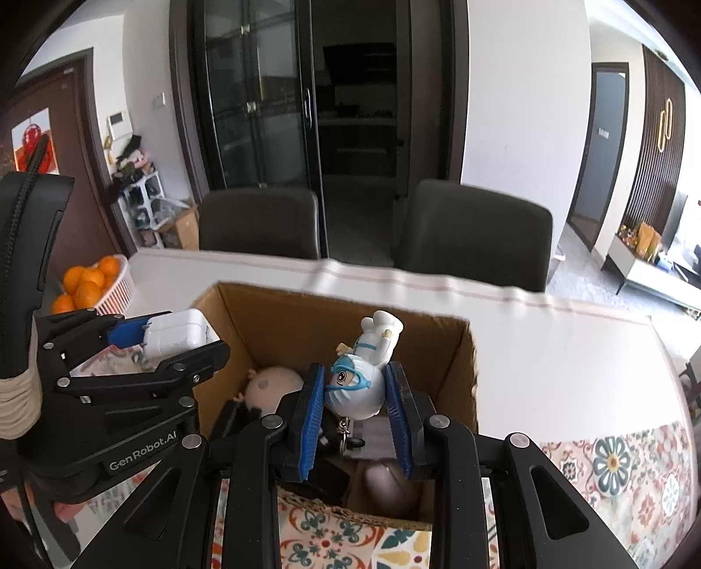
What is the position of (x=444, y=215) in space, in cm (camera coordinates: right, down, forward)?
(21.1, -20.2, 58.8)

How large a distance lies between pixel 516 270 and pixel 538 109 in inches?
33.94

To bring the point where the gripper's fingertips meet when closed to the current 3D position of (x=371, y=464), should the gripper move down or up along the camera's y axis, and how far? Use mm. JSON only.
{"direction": "down", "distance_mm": 117}

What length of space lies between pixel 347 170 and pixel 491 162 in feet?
7.457

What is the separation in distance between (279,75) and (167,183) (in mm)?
1062

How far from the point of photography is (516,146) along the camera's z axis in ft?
2.903

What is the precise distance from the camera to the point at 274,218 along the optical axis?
56.1 centimetres

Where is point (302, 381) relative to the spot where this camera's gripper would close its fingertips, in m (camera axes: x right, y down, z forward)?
(-0.060, 0.052, 0.161)

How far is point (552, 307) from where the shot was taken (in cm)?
41.0

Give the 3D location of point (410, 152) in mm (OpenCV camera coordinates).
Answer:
(297, -783, 1250)

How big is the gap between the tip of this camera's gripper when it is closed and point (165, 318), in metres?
0.122

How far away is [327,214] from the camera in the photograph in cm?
229.0

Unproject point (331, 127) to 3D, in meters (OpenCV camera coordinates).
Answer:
(-0.258, -1.997, 2.632)

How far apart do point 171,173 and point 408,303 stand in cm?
181.0

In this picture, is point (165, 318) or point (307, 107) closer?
point (165, 318)

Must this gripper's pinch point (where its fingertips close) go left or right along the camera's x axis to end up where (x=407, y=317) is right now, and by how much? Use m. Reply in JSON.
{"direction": "right", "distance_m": 0.039}

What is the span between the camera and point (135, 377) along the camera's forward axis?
0.285 feet

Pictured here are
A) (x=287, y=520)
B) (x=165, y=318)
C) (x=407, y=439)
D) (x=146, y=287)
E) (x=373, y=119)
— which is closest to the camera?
(x=407, y=439)

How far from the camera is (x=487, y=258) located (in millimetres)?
583

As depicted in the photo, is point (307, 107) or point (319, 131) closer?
point (307, 107)

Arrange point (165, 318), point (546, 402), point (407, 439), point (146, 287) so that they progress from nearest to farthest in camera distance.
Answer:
point (407, 439) → point (165, 318) → point (546, 402) → point (146, 287)

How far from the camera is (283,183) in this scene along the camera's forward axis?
1.430 meters

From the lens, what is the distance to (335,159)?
2870mm

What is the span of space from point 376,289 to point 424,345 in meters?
0.251

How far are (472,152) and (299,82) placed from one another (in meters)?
0.902

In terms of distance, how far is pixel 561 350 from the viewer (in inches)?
13.26
